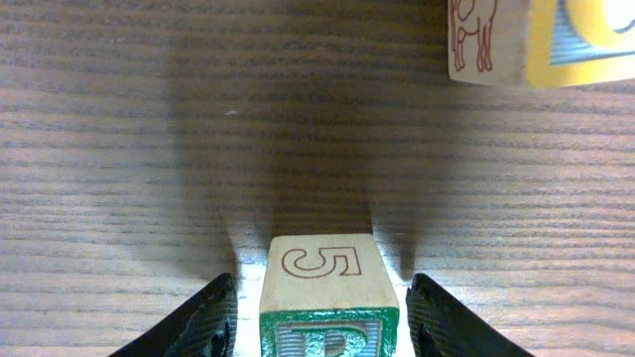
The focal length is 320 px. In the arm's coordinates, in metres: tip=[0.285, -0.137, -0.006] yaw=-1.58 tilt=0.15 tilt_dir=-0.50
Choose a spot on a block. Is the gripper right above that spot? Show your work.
Block: at (329, 306)
Spot straight below the gripper: (315, 281)
Gap right in the image ≈ 0.001 m
Gap up in the image ≈ 0.015 m, after correcting for the viewing angle (in raw pixels, the point is below the landing spot)
Image right, in the arm's axes = (cos(yaw), sin(yaw)) = (cos(-1.58), sin(-1.58)) = (-0.009, -1.000)
Image up, in the arm's axes = (-sin(yaw), cos(yaw)) = (1.000, -0.009)
Move = gap right × image right + gap up × image up = 0.001 × (-0.009, -1.000) + 0.015 × (1.000, -0.009) = (0.015, -0.001) m
New position = tip + move = (0.285, -0.137) + (0.015, -0.001) = (0.300, -0.138) m
Length of the move = √(0.015² + (-0.001)²) = 0.015 m
Lined up (within 0.02 m)? 0.015 < 0.02, so yes
